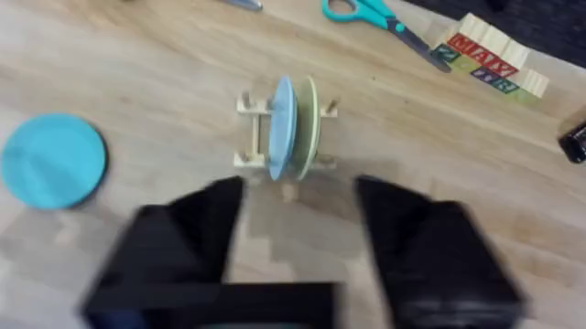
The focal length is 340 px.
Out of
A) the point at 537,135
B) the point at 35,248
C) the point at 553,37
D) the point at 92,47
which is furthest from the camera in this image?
the point at 553,37

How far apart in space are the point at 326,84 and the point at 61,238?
1.222 ft

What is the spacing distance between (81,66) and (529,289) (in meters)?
0.64

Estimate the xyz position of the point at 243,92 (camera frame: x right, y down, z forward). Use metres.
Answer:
(-0.069, -0.085, 0.426)

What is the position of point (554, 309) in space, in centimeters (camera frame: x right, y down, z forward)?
(33.9, 19.8, 44.0)

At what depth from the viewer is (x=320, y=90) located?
0.44 meters

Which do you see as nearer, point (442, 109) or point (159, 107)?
point (159, 107)

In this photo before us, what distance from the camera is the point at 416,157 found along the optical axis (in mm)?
443

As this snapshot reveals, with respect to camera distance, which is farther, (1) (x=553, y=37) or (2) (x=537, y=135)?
(1) (x=553, y=37)

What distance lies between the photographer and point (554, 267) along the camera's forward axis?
44.6 cm

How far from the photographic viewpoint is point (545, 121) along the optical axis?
18.36 inches

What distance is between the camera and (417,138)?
17.56 inches

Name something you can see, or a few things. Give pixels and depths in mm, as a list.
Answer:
- pale blue plate (280, 127): 350 mm
- dish rack (255, 107): 414 mm
- cream plate (308, 128): 326 mm

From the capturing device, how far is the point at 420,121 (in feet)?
1.47

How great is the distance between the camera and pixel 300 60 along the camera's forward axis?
442 mm

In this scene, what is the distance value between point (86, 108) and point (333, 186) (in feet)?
1.05

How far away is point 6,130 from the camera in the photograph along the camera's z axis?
399 millimetres

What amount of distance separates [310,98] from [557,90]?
385 mm
